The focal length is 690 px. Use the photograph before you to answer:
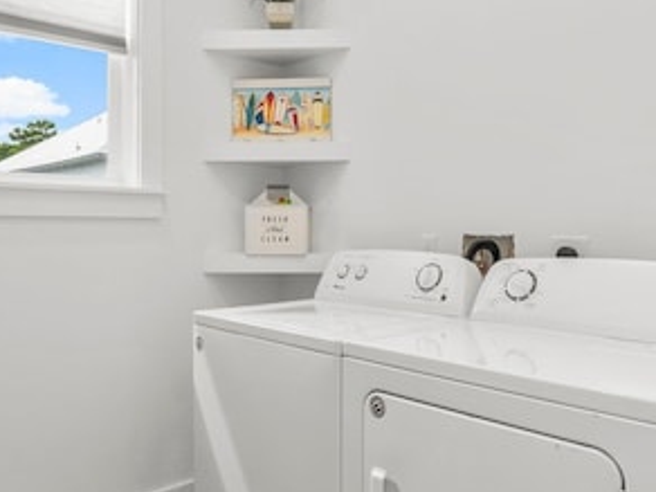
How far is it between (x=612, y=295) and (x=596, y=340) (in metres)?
0.11

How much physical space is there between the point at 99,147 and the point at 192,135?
12.1 inches

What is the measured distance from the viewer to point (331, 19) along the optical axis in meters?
2.43

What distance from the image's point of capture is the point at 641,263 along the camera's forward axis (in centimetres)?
152

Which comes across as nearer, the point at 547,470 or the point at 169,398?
the point at 547,470

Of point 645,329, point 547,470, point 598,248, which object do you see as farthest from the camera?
point 598,248

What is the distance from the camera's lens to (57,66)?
2.16m

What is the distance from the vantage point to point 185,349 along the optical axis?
235cm

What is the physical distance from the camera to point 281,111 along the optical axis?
244 centimetres

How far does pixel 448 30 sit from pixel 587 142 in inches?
22.6

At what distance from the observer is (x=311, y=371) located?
1537mm

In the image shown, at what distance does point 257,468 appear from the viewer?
169 cm

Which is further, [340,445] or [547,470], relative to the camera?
[340,445]

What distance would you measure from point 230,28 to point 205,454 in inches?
57.9

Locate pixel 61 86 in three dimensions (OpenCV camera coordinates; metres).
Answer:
(-0.85, -0.51, 2.18)

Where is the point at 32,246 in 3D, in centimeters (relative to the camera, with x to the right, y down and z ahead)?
(-86, 0, 198)

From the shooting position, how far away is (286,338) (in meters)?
1.59

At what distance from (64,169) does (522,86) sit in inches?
55.6

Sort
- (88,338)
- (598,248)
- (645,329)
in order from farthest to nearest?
(88,338)
(598,248)
(645,329)

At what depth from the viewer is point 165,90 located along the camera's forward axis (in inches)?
89.6

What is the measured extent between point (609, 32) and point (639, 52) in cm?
10

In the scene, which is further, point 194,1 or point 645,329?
point 194,1

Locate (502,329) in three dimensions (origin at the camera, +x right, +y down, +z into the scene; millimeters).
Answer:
(411, 197, 1643)
